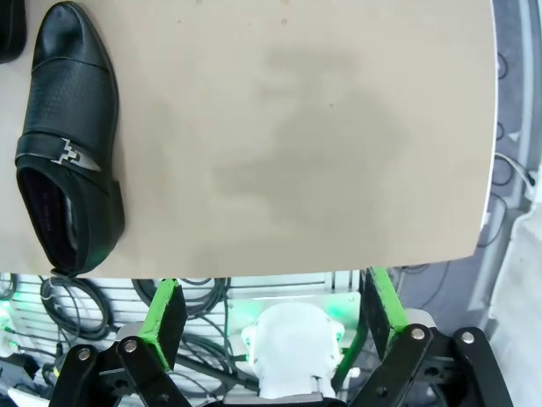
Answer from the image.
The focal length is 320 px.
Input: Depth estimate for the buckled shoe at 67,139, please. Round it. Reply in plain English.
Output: Somewhere near 0.23 m.
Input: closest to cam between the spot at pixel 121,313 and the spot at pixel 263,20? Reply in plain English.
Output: Should be the spot at pixel 263,20.
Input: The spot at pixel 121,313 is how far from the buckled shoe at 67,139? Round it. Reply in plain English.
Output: Somewhere around 0.46 m.
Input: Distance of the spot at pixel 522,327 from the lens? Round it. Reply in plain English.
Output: Around 1.10 m.
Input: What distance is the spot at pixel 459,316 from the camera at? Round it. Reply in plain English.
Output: About 1.50 m.
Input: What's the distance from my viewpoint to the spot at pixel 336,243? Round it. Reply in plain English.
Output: Maybe 0.34 m.
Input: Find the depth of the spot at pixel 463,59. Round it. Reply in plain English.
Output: 0.26 m or so.
